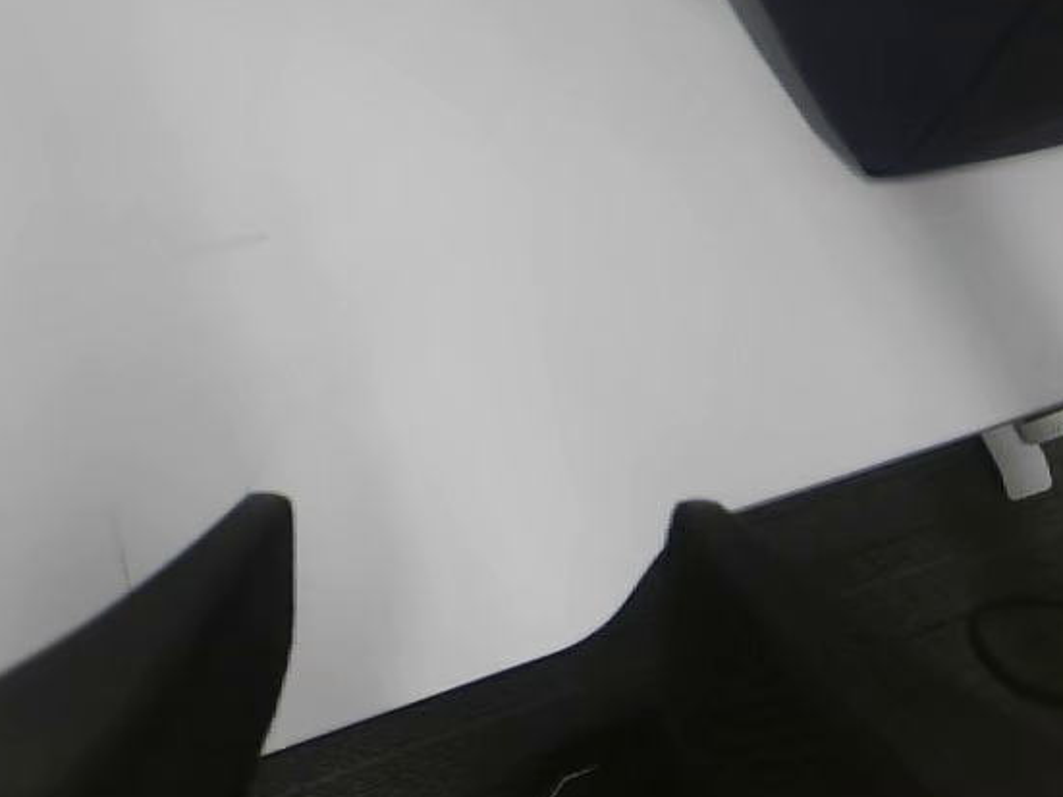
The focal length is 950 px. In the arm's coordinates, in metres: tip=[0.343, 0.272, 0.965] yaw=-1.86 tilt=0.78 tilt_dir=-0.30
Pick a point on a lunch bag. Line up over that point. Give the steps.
Lunch bag: at (905, 22)
Spot straight below the gripper: (470, 717)
Offset right in the picture ≈ 0.170 m
Offset up in the picture ≈ 0.257 m
Picture right, in the arm's axes = (cos(yaw), sin(yaw)) = (cos(-1.86), sin(-1.86)) = (-0.285, -0.958)
Picture up, in the arm's axes = (-sin(yaw), cos(yaw)) = (0.958, -0.285)
Move = offset right × picture right + offset up × picture up = 0.170 × (-0.285, -0.958) + 0.257 × (0.958, -0.285) = (0.198, -0.236) m
New position = tip + move = (0.343, 0.272) + (0.198, -0.236) = (0.541, 0.036) m
Distance to move = √(0.198² + (-0.236)²) = 0.308 m
Lined up before moving (within 0.02 m)? 0.308 ≥ 0.02, so no
